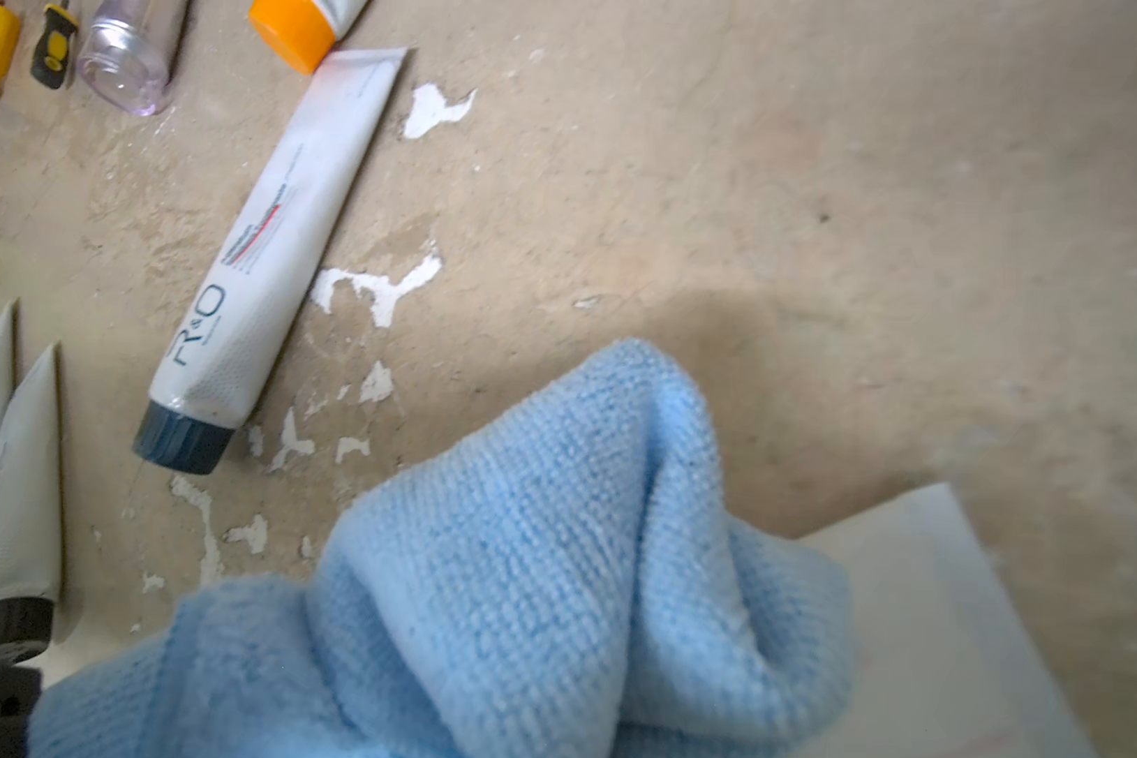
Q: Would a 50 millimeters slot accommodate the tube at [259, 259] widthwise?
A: yes
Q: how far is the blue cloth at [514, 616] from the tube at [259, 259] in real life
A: 164 millimeters
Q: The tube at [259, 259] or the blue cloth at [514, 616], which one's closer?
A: the blue cloth
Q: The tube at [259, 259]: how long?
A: 169 millimeters
